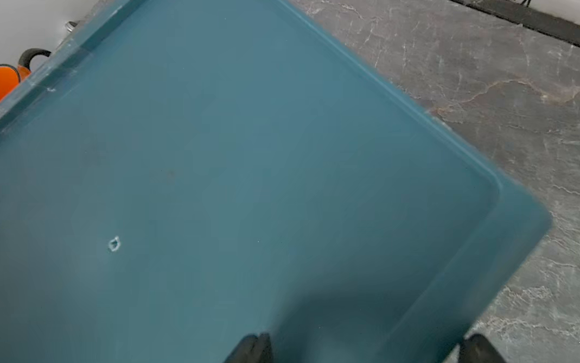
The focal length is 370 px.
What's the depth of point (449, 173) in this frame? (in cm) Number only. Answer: 9.8
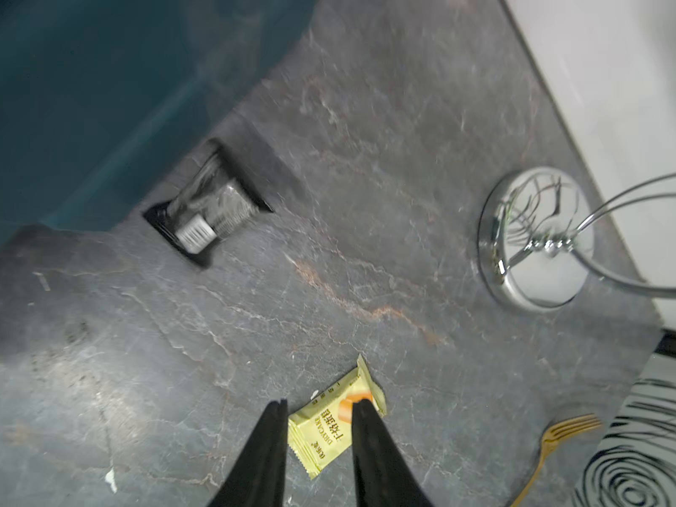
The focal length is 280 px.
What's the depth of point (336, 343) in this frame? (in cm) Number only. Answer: 24.8
